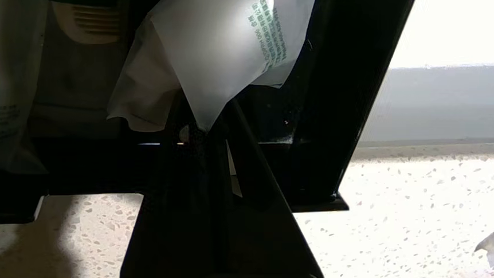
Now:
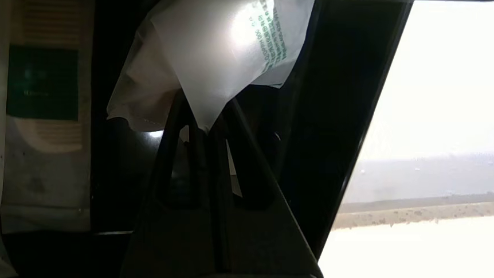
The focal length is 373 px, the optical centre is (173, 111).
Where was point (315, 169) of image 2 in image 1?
[349, 67]
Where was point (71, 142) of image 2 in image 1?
[108, 32]
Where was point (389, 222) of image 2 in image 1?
[407, 155]
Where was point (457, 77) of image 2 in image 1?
[483, 2]
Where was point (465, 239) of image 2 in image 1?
[479, 178]
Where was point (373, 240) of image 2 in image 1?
[390, 174]
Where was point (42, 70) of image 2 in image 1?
out of view
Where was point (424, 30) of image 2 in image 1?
out of view
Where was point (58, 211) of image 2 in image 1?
[87, 114]
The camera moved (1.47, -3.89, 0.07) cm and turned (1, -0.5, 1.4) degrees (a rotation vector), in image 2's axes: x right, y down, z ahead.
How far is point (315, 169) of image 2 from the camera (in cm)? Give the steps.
In image 1: (349, 67)
Lens distortion: small
Corrected for the turn = (349, 67) rotated by (-1, 0.5, -1.4) degrees = (352, 69)
Shift in y = 69 - 169 = -100 px
Pixels from centre = 69 - 111 = -42 px
Depth = (focal length * move down - pixels from centre * move ahead) / shift = (373 * (-3.89) - (-42) * 0.07) / (-100) = (-1450.97 - (-2.94)) / (-100) = -1448.03 / (-100) = 14.5 cm
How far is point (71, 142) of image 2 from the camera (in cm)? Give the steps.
In image 1: (108, 32)
Lens distortion: small
Corrected for the turn = (108, 32) rotated by (-1, 0.5, -1.4) degrees = (110, 40)
Shift in y = 40 - 142 = -102 px
Pixels from centre = 40 - 111 = -71 px
Depth = (focal length * move down - pixels from centre * move ahead) / shift = (373 * (-3.89) - (-71) * 0.07) / (-102) = (-1450.97 - (-4.97)) / (-102) = -1446 / (-102) = 14.2 cm
